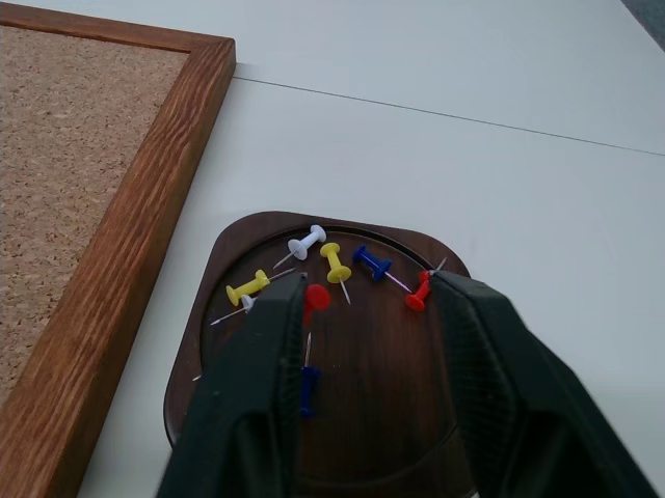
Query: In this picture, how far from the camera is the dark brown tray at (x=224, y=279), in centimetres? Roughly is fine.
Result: 14
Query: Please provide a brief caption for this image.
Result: Gripper above a tray of push pins
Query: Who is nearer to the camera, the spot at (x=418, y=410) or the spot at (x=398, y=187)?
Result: spot at (x=418, y=410)
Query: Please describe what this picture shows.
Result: Two dark gripper fingers are positioned over a dark brown wooden tray holding colourful push pins, on a white surface beside a wood-framed cork board.
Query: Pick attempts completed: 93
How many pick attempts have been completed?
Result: A total of 93 pick attempts have been completed.
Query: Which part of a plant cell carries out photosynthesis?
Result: Photosynthesis takes place in the chloroplasts.
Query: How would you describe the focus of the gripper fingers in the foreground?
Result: The gripper fingers in the foreground appear somewhat blurred.
